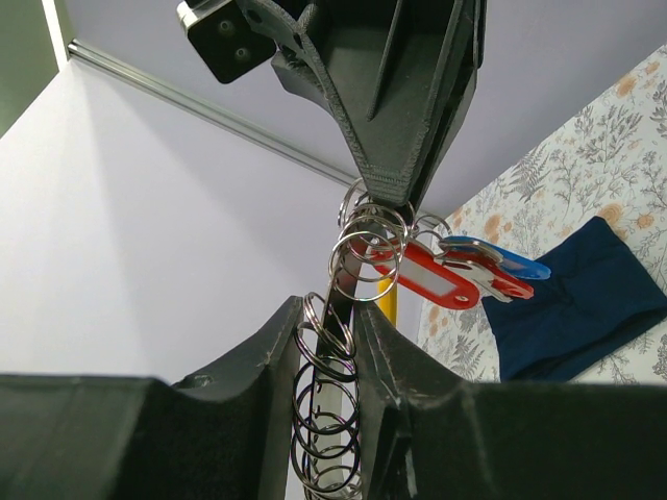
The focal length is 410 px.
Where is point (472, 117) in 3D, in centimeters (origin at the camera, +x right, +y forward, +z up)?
(27.2, 80.2, 27.5)

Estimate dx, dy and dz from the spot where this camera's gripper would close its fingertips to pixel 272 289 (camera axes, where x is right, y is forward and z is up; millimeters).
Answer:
(-127, 688, -51)

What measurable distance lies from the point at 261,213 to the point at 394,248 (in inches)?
31.40

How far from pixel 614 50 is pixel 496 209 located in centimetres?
31.3

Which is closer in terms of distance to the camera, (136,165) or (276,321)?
(276,321)

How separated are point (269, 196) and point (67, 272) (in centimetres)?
42.3

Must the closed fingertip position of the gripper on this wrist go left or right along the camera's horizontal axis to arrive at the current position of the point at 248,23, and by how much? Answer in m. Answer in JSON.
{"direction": "left", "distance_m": 0.042}

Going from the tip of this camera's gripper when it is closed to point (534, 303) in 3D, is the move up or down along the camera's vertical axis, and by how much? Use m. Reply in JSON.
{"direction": "down", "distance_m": 0.047}

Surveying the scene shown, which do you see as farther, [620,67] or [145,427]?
[620,67]

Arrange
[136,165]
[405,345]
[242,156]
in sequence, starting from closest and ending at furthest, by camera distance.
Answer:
1. [405,345]
2. [136,165]
3. [242,156]

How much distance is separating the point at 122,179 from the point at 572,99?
0.869 m

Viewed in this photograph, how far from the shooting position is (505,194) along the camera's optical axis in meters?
0.793

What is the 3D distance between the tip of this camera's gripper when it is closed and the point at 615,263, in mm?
460

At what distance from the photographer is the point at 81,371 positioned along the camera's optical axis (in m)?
0.652

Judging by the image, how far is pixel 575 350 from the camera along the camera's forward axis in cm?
47.8

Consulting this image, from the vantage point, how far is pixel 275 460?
0.088 m

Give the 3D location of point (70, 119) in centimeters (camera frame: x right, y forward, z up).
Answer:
(-54.2, 81.6, 27.8)

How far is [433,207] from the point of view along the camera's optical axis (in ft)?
3.428

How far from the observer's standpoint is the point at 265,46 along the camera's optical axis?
0.736 ft

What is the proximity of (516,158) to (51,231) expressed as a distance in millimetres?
920

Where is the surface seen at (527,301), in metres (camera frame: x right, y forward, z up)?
(0.263, 0.553, -0.063)

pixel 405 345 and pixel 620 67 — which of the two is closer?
pixel 405 345

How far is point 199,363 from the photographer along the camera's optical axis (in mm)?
726

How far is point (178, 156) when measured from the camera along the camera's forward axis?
878 mm

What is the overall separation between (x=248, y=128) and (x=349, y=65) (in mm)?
861

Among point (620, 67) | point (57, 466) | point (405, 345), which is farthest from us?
point (620, 67)

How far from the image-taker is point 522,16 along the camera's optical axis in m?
0.633
